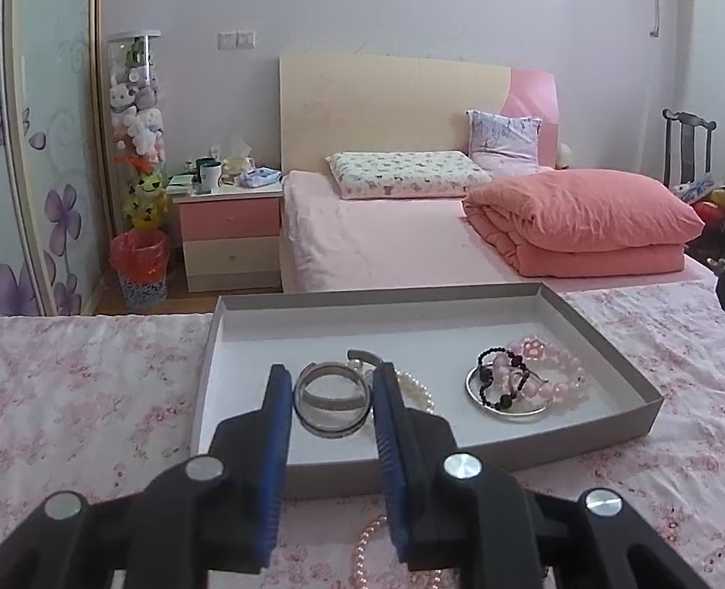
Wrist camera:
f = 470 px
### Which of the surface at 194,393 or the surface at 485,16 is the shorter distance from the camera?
the surface at 194,393

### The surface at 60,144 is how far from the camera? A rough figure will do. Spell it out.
one hundred forty-seven centimetres

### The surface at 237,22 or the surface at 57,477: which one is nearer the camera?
the surface at 57,477

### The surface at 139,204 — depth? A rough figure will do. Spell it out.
one hundred ninety-two centimetres

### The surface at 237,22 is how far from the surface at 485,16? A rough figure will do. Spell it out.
one hundred twenty-six centimetres

